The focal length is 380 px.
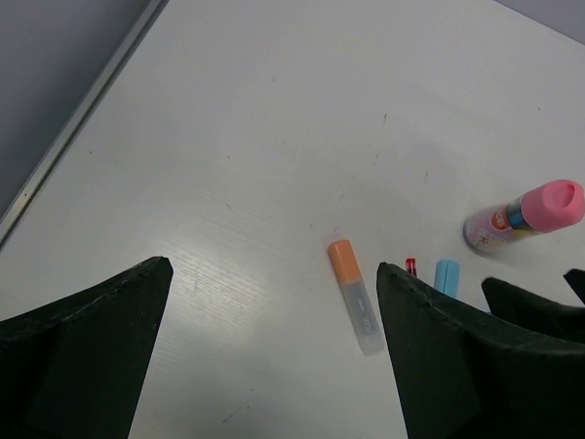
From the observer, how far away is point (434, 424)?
92 mm

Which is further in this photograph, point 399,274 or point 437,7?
point 437,7

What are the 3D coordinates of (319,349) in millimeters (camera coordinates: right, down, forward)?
(26, 129, 377)

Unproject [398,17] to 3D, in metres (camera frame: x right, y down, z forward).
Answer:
(0.140, -0.269, 0.511)

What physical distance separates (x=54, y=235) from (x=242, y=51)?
288 mm

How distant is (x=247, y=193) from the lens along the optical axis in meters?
0.406

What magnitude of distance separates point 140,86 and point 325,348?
34.1 cm

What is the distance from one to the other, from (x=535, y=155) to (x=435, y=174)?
148 millimetres

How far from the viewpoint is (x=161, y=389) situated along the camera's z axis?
1.124ft

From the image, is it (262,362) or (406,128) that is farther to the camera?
(406,128)

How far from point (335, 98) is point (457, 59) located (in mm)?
187

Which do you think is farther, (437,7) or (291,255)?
(437,7)

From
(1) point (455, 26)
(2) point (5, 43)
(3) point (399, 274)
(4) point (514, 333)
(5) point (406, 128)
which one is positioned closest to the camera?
(4) point (514, 333)

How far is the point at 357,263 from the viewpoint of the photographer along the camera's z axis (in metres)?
0.395

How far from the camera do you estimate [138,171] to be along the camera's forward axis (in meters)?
0.392

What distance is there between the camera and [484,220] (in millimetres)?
410

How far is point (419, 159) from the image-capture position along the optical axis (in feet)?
1.494

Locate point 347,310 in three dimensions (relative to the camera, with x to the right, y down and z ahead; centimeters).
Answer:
(5.6, 9.4, 39.2)

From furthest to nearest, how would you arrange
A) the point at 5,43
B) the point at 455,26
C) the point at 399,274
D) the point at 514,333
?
the point at 455,26, the point at 5,43, the point at 399,274, the point at 514,333

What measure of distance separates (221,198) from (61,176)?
0.160 meters

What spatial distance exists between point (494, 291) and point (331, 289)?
0.500ft

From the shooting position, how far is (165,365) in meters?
0.349

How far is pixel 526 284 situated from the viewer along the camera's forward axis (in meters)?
0.437
